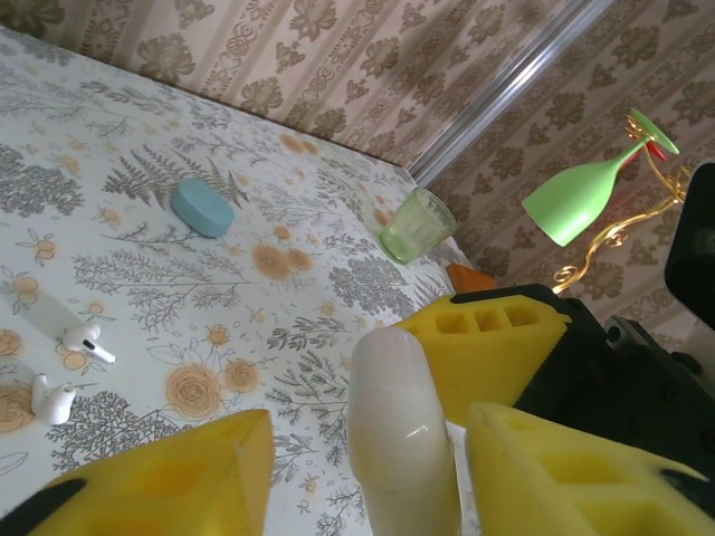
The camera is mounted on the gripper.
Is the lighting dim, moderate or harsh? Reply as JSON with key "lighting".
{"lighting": "moderate"}

What's the camera-distance offset of the spot at (411, 361) beyond the point at (401, 430)? No need to be exact.
about 0.02 metres

How far does the spot at (182, 197) sit from the point at (401, 430)? No need to be exact.
about 0.37 metres

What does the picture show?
A gripper with yellow fingers is seen over a floral-patterned surface holding a few small items, including white earbuds, a blue rounded object and a green-tinted glass, with patterned wallpaper behind.

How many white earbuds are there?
There are two white earbuds.

I want to know how far the spot at (273, 211) is from the camera. No need to be exact.
about 0.51 metres

